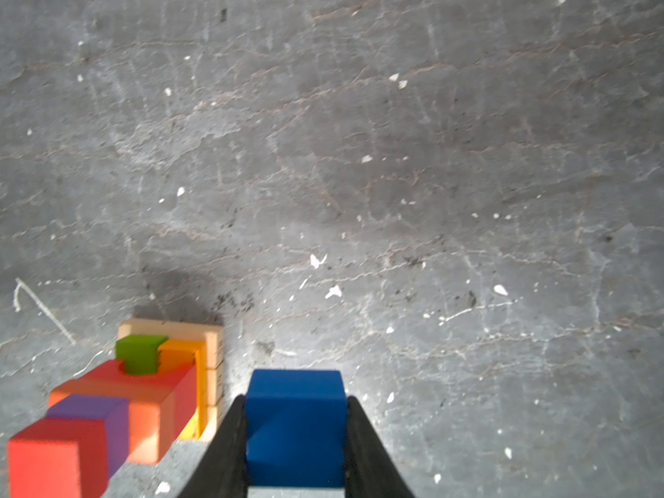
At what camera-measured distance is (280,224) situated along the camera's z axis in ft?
0.652

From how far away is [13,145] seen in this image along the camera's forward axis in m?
0.192

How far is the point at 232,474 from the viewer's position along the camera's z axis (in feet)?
0.210

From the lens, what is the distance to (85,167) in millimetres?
194

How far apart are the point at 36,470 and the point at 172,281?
0.389 ft

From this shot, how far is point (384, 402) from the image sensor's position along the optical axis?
20.5 centimetres

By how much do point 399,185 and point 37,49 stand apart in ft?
0.960

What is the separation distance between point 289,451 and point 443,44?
23.3 cm

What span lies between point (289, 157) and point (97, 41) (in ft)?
0.554

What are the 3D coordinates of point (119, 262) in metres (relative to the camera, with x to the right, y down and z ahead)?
(-0.164, 0.010, 0.197)

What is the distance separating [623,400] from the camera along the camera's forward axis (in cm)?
20.8

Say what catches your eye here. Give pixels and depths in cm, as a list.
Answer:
- blue cube [296, 430]: 8.0 cm

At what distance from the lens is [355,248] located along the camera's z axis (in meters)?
0.201

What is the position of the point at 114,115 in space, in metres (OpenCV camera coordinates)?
(-0.165, -0.095, 0.193)

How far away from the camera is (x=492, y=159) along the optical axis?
201 mm
